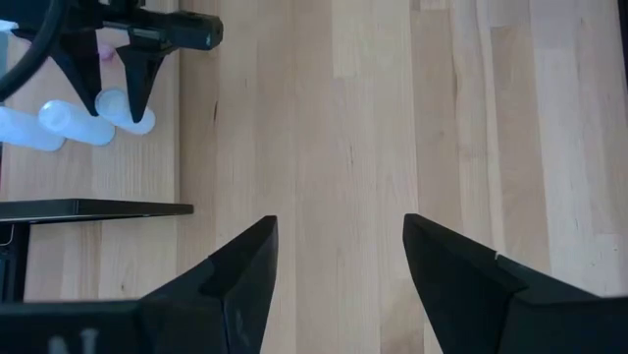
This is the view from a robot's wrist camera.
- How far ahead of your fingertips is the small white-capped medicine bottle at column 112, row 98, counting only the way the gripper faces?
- Still 19.1 cm.
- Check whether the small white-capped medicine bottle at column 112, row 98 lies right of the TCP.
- no
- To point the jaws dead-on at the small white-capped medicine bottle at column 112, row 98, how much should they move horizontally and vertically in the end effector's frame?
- It's 19.1 cm left and 2.1 cm up.
